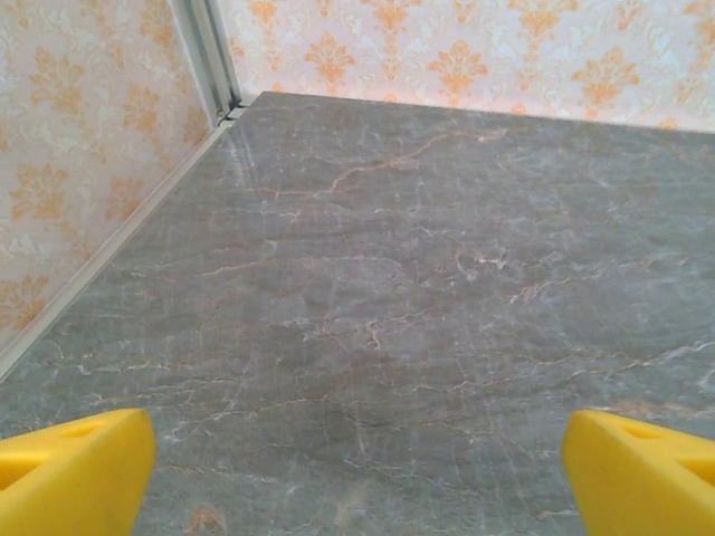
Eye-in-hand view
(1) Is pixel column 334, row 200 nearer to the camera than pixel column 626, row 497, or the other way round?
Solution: Pixel column 626, row 497.
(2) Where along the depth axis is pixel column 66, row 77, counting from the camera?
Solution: 36.9 cm.
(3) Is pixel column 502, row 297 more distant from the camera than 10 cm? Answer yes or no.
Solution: Yes.
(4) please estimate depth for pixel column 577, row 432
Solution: 9.0 cm.
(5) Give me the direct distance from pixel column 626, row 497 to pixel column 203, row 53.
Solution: 56.3 cm.
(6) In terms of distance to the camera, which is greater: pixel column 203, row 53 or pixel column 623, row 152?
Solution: Pixel column 203, row 53.
